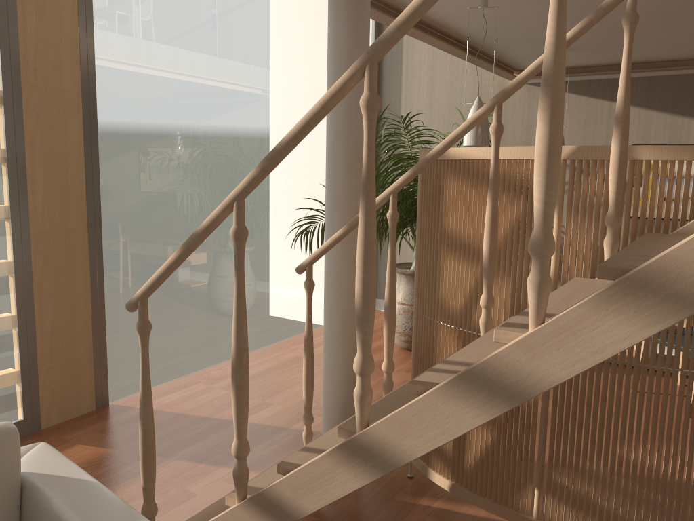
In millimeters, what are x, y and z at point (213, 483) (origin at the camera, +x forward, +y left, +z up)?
(2962, 660, -1097)

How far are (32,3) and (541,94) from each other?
3098 millimetres

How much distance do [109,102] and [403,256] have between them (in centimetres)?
361

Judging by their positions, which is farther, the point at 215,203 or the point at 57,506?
the point at 215,203

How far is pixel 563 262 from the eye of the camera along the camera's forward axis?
7.44 ft

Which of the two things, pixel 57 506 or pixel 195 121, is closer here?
pixel 57 506

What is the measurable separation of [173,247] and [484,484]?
268cm

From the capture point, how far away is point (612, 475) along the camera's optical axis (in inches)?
89.2

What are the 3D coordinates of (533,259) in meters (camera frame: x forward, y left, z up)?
(1.26, -0.39, 0.00)

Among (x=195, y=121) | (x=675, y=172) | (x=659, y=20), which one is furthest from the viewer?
(x=675, y=172)

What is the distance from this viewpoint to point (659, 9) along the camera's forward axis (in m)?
3.42

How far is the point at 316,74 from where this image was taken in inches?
216

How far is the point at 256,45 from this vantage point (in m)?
4.79

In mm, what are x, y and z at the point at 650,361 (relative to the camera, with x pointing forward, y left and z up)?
(2154, -1089, -363)

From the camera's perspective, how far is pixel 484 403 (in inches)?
52.3

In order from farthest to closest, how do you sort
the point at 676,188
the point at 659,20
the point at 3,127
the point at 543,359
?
the point at 659,20 → the point at 3,127 → the point at 676,188 → the point at 543,359

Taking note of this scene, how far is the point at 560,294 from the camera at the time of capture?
1.78 metres

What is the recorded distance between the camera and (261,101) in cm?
490

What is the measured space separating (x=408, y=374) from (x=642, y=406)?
250 cm

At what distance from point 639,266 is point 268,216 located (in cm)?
414

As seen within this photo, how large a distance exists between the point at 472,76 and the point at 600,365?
4.25m

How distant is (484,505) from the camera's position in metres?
2.59
